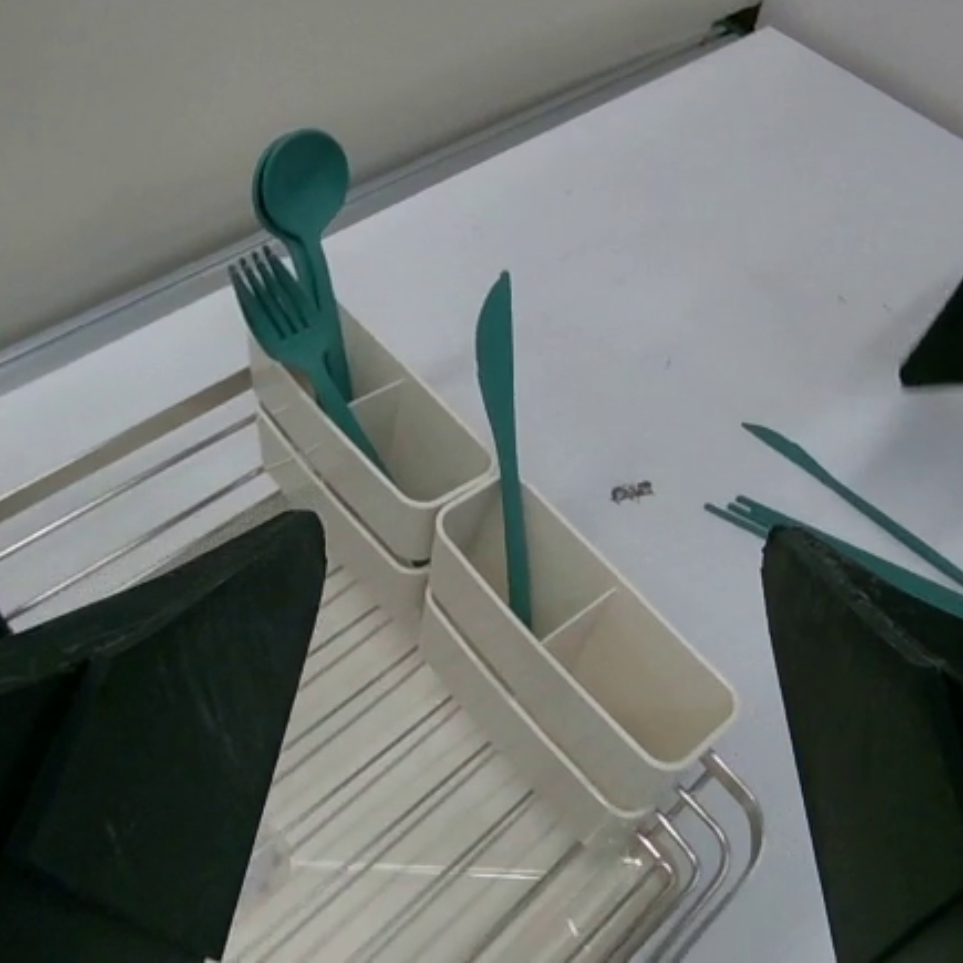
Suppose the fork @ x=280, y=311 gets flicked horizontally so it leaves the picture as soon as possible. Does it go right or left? left
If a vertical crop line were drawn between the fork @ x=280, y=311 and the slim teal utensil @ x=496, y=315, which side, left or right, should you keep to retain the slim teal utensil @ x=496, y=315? right
